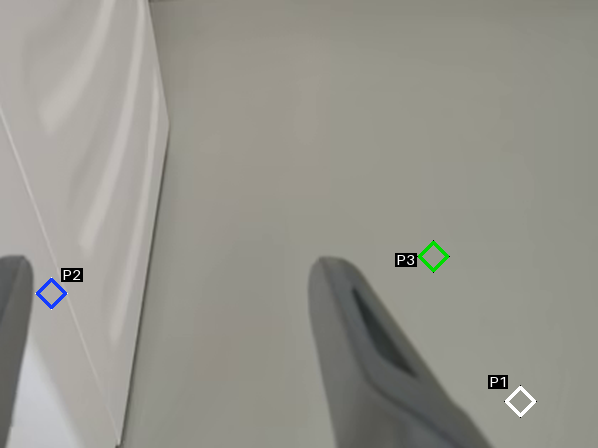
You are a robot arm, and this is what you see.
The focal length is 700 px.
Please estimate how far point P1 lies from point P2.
36.7cm
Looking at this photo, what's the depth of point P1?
56.4cm
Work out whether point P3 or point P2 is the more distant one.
point P3
